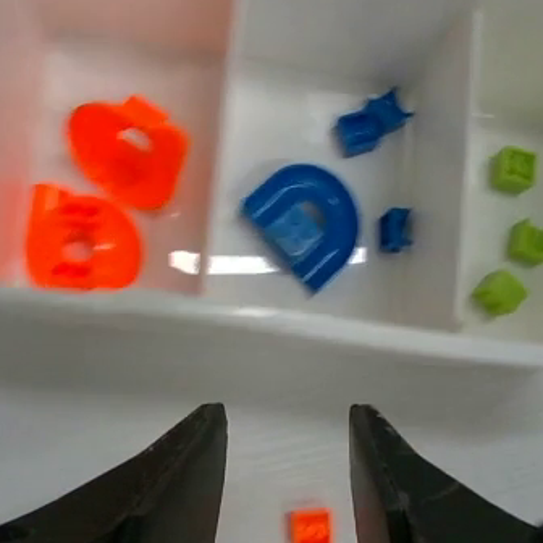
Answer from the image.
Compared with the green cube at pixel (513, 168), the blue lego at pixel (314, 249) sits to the left in the photo.
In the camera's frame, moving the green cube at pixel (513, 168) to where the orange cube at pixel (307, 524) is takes 9.4 cm to the left, 15.5 cm down and 2.9 cm back.
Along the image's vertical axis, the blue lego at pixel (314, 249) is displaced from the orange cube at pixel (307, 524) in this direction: up.
